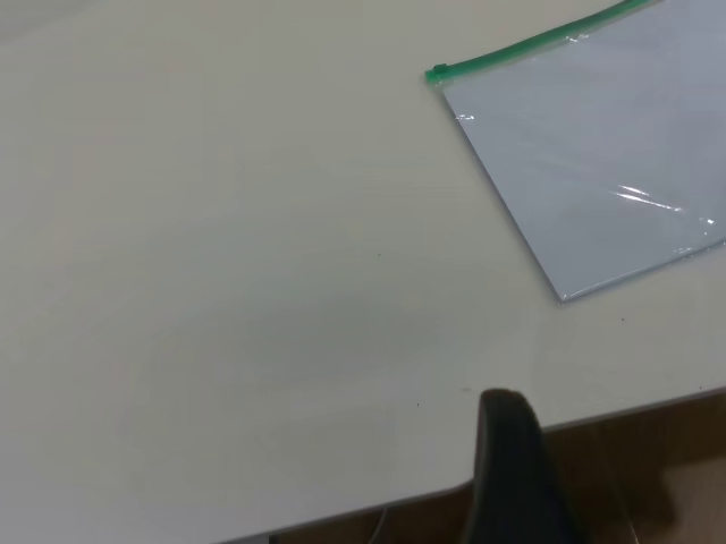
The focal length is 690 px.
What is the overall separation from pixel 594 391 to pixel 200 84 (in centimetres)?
41.1

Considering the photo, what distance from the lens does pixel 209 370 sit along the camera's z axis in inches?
19.22

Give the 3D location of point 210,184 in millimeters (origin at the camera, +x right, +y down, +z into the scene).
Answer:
(-129, -78, 560)

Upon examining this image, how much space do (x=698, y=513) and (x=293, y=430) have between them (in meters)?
0.966

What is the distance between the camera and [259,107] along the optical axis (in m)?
0.594

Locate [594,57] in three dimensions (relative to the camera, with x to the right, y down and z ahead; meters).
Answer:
(0.191, -0.190, 0.596)

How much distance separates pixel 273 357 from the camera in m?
0.490

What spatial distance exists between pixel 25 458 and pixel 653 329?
0.435 metres

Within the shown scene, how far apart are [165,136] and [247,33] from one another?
129 millimetres

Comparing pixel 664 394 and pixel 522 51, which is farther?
pixel 522 51

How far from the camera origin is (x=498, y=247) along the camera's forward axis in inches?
20.52

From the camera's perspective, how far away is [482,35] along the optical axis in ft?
2.020

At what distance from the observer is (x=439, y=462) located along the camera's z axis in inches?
17.76

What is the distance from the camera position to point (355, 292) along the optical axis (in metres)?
0.510

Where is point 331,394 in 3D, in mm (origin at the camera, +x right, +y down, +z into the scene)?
(-27, 79, 475)

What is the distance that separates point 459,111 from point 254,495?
343 mm

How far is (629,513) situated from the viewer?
117.7cm

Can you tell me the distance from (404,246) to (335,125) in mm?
130

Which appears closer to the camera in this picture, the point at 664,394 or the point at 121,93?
the point at 664,394

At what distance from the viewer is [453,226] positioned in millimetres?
532
